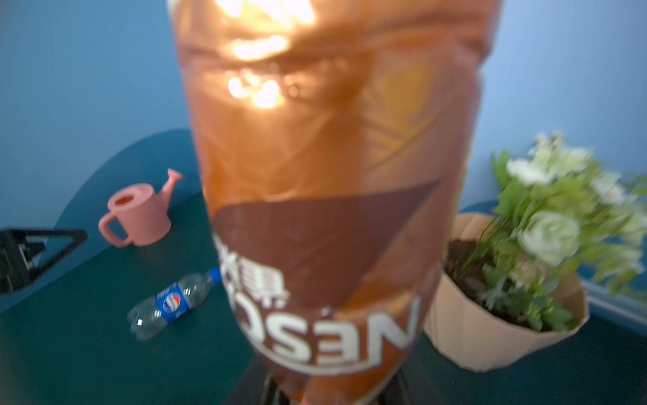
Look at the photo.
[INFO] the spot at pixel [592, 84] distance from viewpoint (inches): 13
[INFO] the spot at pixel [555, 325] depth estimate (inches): 11
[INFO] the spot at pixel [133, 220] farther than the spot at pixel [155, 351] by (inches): 6
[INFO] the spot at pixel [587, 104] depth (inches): 13
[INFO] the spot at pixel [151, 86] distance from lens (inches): 24
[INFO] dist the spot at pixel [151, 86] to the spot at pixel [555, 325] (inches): 36
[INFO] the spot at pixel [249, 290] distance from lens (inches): 2
